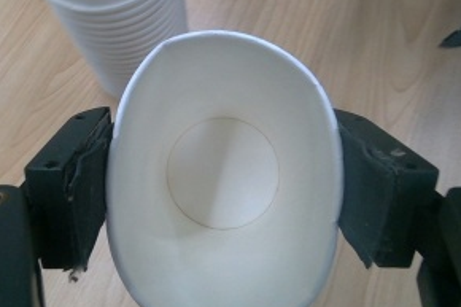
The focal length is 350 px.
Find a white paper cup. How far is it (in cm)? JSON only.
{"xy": [223, 177], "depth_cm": 12.9}
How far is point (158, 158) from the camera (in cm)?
12.2
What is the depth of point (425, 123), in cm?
23.0
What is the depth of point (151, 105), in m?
0.102
